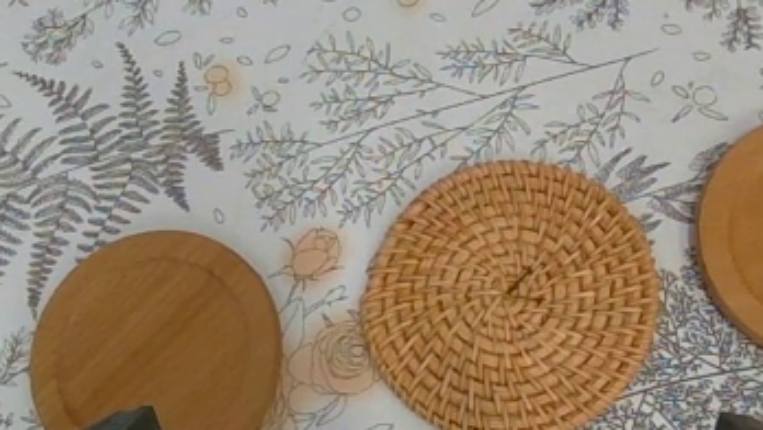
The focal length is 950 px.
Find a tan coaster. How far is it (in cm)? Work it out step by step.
Location: (514, 279)
Edge pixels: (409, 405), (615, 198)
Size in the image = √((615 − 409)² + (405 − 198)²) = 292 px
Actual size ≈ 9.9 cm
Distance from the camera = focal length × actual size / size in the image = 950 × 9.9 / 292 = 32.2 cm
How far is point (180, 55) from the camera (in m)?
0.361
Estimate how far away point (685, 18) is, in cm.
34.2
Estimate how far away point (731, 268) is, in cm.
31.1
